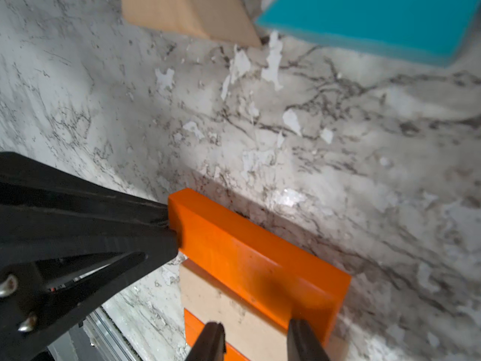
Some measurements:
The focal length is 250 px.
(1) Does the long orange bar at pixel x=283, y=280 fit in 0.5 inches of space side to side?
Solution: Nope
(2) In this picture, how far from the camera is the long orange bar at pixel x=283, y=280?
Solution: Its depth is about 3.6 inches.
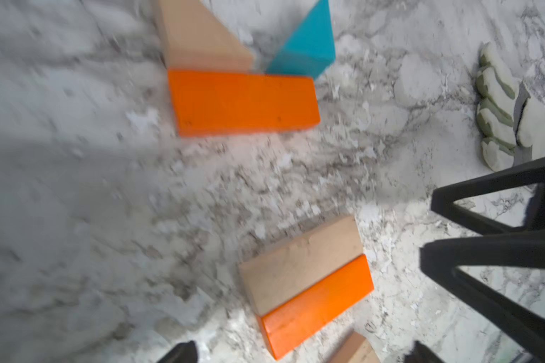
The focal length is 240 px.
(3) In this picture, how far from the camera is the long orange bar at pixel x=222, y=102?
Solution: Its depth is about 5.1 inches.
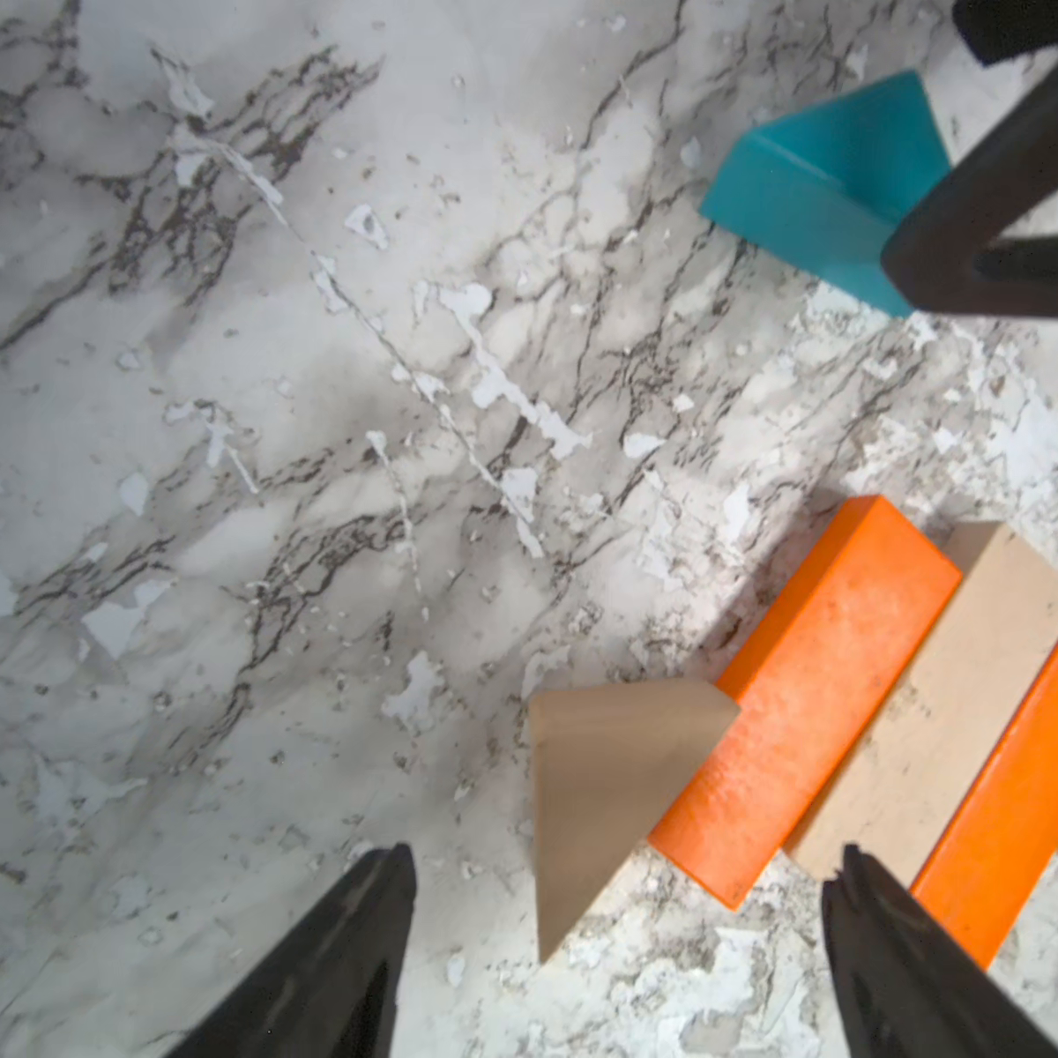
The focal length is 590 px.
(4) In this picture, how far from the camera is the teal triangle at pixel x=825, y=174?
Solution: Its depth is about 4.4 inches.
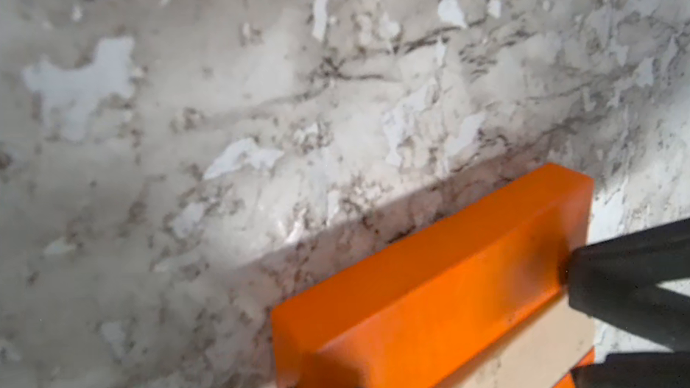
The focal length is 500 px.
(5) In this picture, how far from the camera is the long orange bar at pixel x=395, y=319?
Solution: Its depth is about 3.8 inches.
